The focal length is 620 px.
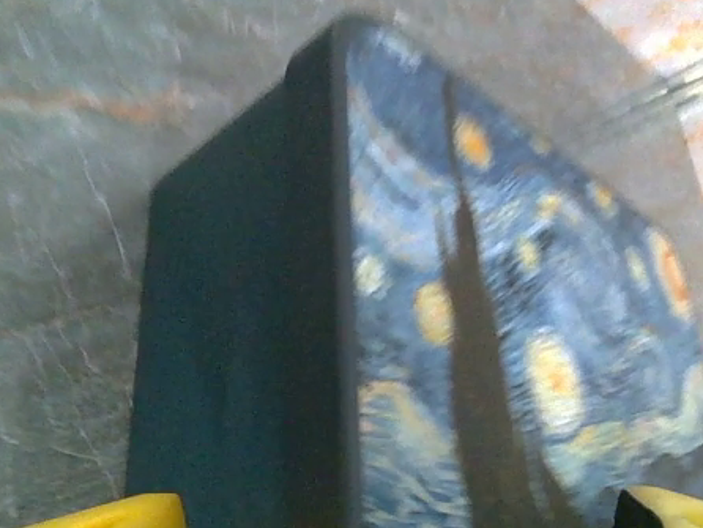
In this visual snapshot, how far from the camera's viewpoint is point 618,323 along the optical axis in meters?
0.164

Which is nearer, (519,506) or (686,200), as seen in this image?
(519,506)

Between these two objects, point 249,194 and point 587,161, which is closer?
point 249,194

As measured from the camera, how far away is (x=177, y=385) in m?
0.129

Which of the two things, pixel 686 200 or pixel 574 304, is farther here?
pixel 686 200

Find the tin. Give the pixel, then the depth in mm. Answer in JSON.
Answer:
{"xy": [445, 371], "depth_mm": 105}

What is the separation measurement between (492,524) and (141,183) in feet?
0.394

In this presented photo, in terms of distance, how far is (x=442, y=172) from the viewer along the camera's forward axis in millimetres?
123

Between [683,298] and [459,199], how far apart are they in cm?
13.0

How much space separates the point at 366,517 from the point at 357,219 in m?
0.046

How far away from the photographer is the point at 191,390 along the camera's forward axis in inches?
4.86

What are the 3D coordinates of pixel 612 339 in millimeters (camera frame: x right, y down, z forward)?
(68, 20, 157)

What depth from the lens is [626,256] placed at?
0.184 metres

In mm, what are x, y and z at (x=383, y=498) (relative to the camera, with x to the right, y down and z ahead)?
(5, 33, 86)

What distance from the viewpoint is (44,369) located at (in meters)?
0.134

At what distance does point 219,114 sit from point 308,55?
0.262ft

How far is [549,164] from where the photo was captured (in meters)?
0.162

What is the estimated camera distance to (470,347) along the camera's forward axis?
11.2cm
